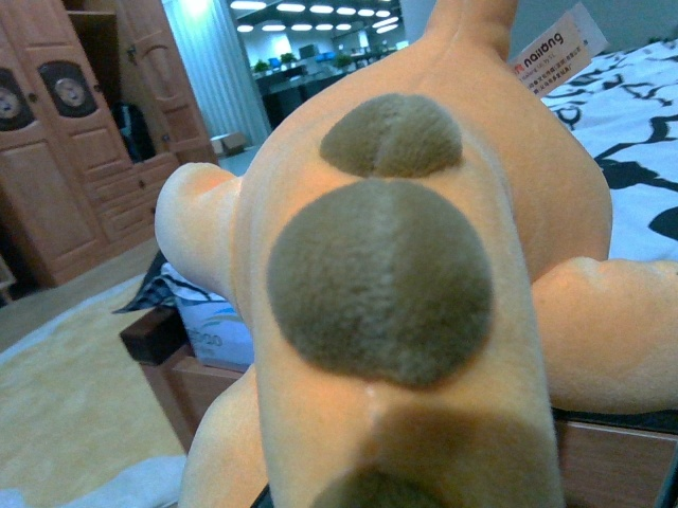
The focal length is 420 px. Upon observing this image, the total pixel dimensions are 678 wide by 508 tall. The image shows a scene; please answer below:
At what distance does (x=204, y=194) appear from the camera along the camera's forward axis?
0.446ft

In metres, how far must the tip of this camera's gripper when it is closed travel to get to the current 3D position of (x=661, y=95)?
0.703

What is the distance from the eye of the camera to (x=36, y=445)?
42.49 inches

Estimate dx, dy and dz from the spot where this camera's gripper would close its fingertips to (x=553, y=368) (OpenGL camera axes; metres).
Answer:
(0.044, -0.004, -0.002)

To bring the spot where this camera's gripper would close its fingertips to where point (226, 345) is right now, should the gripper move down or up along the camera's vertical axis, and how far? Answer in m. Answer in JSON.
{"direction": "down", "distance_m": 0.066}

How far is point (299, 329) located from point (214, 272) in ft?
0.231

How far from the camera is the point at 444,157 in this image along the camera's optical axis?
0.202ft

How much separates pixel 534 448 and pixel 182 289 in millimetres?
410

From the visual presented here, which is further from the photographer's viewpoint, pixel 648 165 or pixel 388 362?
pixel 648 165

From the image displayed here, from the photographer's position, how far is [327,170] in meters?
0.063

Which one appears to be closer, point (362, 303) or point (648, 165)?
point (362, 303)

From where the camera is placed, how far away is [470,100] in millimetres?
116

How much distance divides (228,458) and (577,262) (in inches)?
3.94

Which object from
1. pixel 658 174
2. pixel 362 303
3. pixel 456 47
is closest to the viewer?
pixel 362 303

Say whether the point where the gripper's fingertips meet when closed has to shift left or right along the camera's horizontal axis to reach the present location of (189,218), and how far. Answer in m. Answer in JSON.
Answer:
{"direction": "left", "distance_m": 0.055}

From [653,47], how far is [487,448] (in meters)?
1.329

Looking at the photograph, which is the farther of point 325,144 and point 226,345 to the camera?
point 226,345

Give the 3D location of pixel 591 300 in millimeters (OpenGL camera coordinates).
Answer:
(62, -10, -102)

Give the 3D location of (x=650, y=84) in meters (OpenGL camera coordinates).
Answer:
(0.486, 0.273, -0.651)

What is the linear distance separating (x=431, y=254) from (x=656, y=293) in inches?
3.18

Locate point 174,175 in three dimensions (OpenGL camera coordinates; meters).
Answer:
(-0.059, 0.030, -0.151)

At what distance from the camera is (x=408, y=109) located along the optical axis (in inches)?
2.42

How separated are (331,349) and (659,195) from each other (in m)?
0.352

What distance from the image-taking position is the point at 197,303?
0.421m

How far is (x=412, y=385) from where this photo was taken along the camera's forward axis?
2.12 inches

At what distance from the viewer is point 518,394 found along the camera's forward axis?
0.056 meters

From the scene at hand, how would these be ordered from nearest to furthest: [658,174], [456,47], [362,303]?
[362,303]
[456,47]
[658,174]
